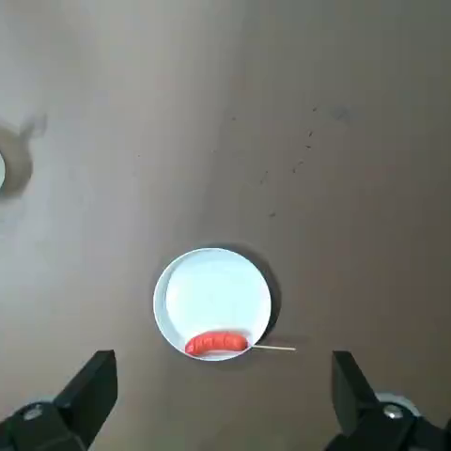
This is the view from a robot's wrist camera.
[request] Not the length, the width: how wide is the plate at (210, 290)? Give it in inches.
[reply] 7.2 inches.
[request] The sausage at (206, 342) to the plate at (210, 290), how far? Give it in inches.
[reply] 3.1 inches.
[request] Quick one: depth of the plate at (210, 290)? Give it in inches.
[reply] 22.8 inches.
